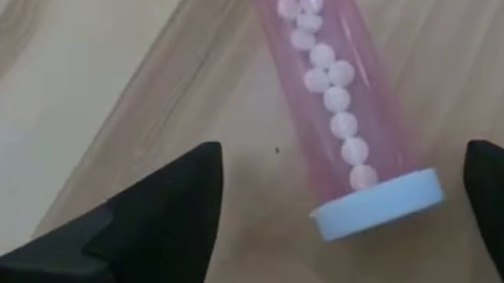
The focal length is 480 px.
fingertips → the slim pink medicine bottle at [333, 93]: 1.7 cm
